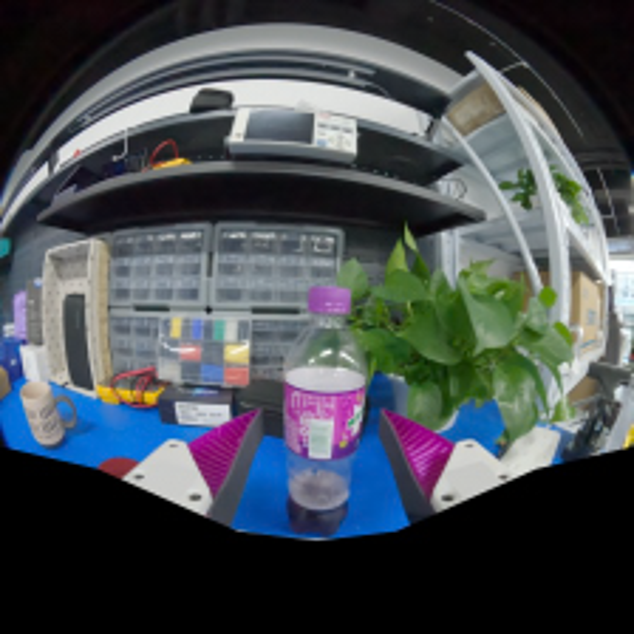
Operator: Point [295, 414] or point [465, 332]: which one is farther away from the camera?
Robot: Point [465, 332].
Operator: How far off is point [210, 312] from whoever took this picture? Give it in centimeters.
Robot: Approximately 48 centimeters.
Operator: Which is closer to where the photo was taken from, point [496, 233] or point [142, 332]?
Robot: Point [142, 332].
Operator: How far away does point [304, 318] sit from the point where this was shot? Give it in centimeters.
Robot: Approximately 52 centimeters.
